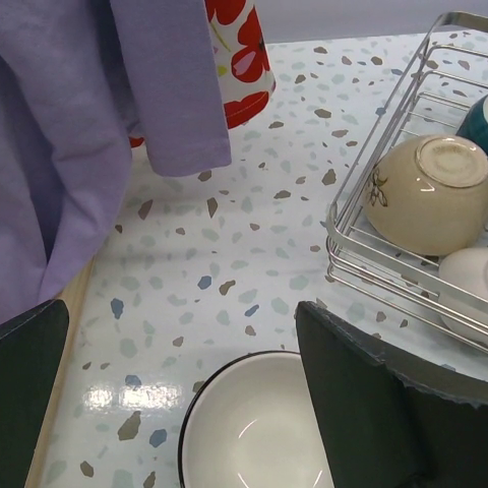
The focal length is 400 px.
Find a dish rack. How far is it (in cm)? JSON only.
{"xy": [434, 94], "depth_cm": 49.9}
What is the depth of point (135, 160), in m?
0.478
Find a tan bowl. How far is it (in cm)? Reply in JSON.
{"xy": [430, 197], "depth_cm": 32.7}
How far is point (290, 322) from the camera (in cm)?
36.6
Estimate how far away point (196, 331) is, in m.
0.368
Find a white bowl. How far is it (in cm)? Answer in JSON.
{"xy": [249, 434], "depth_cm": 26.5}
